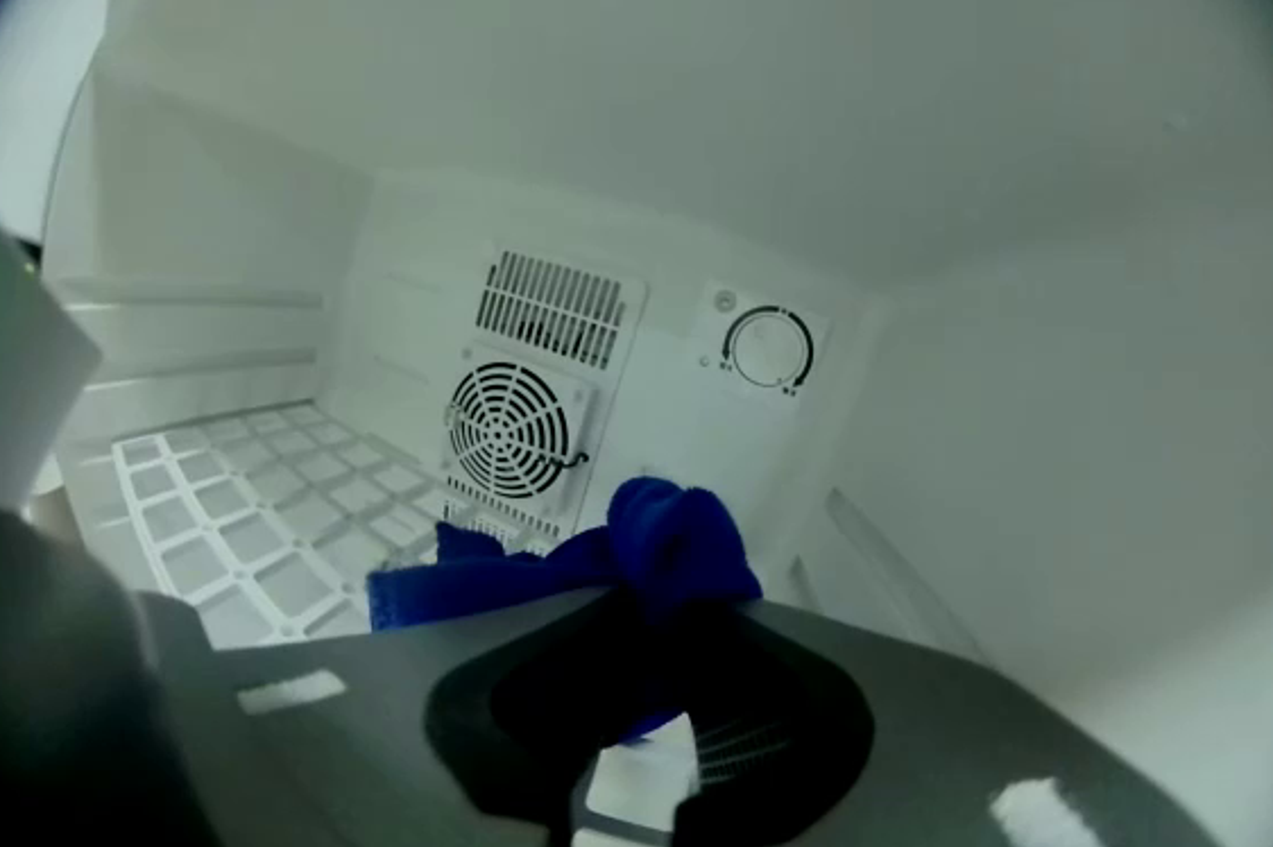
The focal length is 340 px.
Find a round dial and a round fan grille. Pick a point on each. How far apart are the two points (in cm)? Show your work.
Round dial: at (769, 345), depth ≈ 16.7 cm
Round fan grille: at (517, 429), depth ≈ 18.1 cm
Gap across the image ≈ 14.1 cm
Depth gap = 18.1 − 16.7 = 1.4 cm
Total distance = √(gap across the image² + depth gap²) = √(14.1² + 1.4²) = 14.2 cm
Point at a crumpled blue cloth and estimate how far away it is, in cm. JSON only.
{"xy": [662, 540], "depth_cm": 9.9}
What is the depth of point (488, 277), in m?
0.181
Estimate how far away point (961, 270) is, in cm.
9.2
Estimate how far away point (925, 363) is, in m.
0.111
